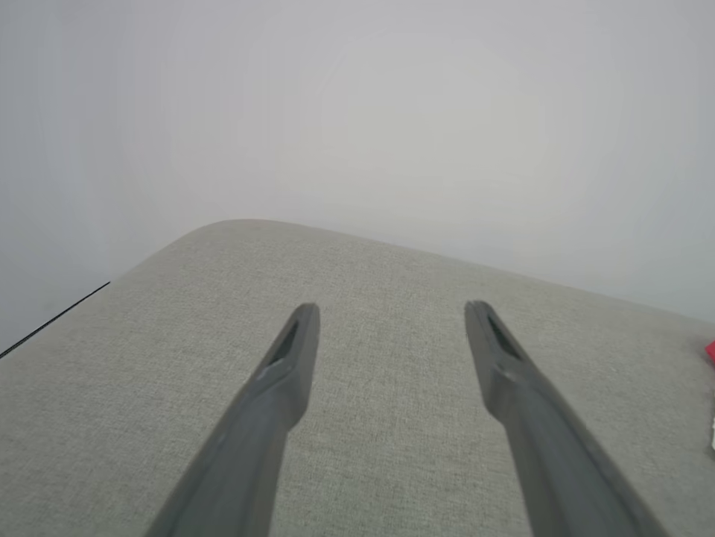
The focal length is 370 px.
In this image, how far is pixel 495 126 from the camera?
1.696 feet

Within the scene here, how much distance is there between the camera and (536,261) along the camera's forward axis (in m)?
0.601

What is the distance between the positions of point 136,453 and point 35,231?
27.18 inches

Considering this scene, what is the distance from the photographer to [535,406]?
67 mm

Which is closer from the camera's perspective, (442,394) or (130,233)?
(442,394)

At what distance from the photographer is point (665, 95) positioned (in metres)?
0.456

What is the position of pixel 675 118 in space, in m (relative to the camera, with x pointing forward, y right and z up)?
(0.466, 0.453, 0.215)

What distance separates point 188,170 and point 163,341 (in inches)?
18.63

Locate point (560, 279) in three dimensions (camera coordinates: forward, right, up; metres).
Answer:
(0.608, 0.352, -0.020)

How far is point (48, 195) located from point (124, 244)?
150mm

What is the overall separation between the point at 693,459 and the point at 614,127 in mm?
449

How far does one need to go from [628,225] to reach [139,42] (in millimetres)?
829

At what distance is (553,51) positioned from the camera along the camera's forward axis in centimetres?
45.9

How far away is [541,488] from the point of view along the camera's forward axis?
0.059m

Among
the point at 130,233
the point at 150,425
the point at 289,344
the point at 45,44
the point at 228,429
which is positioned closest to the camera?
the point at 228,429

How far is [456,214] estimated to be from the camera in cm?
59.0

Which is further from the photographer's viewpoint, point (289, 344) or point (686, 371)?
point (686, 371)

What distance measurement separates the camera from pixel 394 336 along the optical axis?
307mm

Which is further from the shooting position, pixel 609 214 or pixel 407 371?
pixel 609 214

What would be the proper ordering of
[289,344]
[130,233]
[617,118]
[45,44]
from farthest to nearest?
[130,233] > [45,44] > [617,118] > [289,344]

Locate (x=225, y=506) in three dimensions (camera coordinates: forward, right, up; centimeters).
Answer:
(5.8, -2.0, -3.6)

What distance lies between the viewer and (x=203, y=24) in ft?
1.795

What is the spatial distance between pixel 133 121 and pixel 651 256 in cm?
91.3
